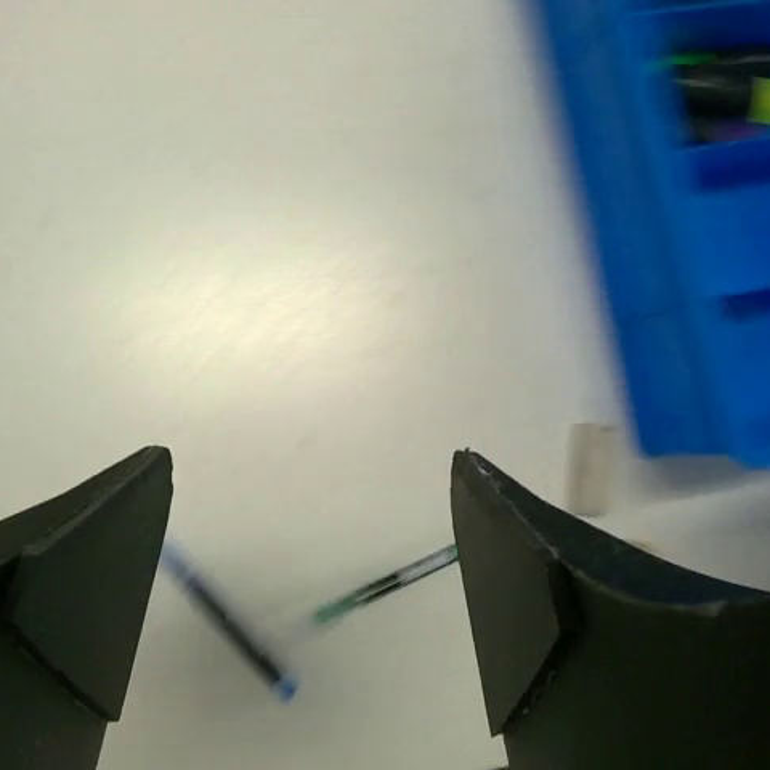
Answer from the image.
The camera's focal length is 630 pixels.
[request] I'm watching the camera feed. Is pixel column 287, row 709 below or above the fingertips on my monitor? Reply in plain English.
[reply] In the image, pixel column 287, row 709 is below the fingertips.
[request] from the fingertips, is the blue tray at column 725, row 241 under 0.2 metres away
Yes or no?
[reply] No
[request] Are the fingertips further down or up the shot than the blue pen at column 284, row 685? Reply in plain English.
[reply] The fingertips are further up in the shot.
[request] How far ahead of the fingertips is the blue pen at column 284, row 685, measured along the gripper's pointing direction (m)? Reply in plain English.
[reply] Roughly 0.012 metres ahead of the tips.
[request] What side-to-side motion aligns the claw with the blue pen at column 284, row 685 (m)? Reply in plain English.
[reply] Maybe 0.020 metres left.
